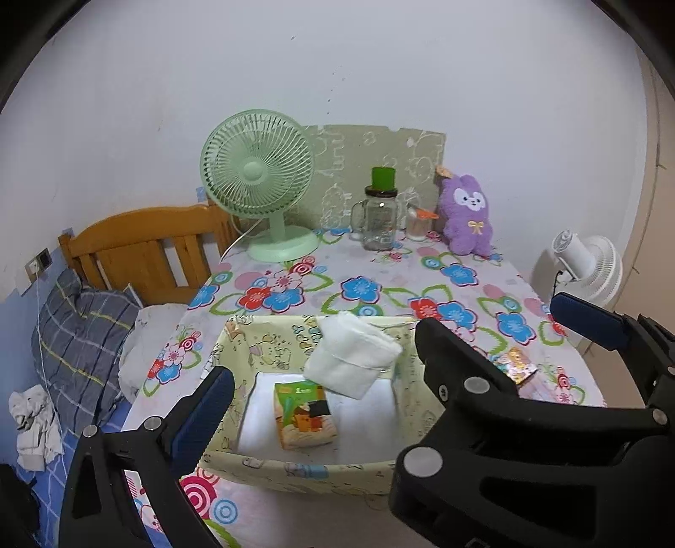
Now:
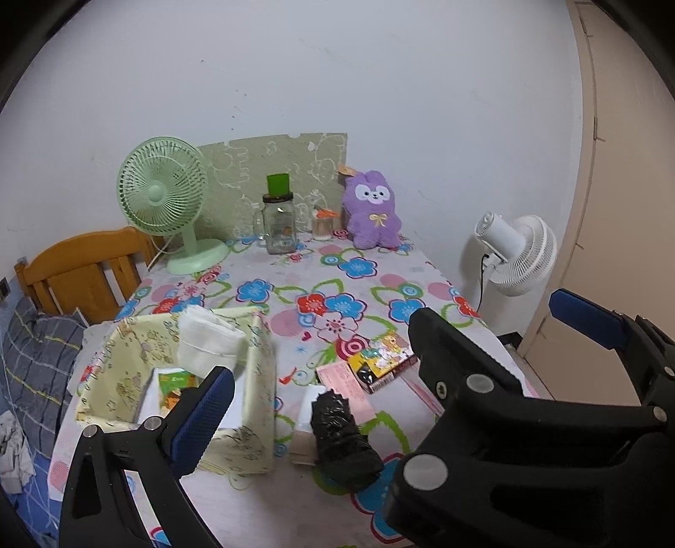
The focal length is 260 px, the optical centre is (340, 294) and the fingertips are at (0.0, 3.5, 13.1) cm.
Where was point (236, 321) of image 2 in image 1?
[386, 331]
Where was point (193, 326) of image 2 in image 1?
[345, 337]
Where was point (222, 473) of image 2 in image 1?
[359, 495]
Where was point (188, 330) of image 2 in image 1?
[337, 340]
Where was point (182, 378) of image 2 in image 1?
[308, 390]
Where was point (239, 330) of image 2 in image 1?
[396, 343]
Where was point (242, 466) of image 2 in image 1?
[382, 486]
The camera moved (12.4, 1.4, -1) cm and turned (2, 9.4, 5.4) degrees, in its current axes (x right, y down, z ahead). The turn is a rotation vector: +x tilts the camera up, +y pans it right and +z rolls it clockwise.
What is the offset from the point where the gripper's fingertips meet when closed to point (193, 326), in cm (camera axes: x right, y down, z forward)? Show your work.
In image 1: (345, 337)
Lens distortion: too large to triangulate
Estimated depth ≈ 23.7 cm
Right of the camera ≈ -15.2 cm
Down from the camera ≈ 3.3 cm
Offset = (right, down, depth) - fingertips = (-15.2, 3.3, 23.7) - (0.0, 3.5, 13.1) = (-15.2, -0.2, 10.6) cm
Between the fingers? no
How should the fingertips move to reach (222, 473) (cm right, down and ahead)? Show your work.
In image 1: (359, 495)
Lens distortion: too large to triangulate
Estimated depth ≈ 19.5 cm
Right of the camera ≈ -11.8 cm
Down from the camera ≈ 18.0 cm
Offset = (right, down, depth) - fingertips = (-11.8, 18.0, 19.5) - (0.0, 3.5, 13.1) = (-11.8, 14.5, 6.4) cm
Between the fingers? no
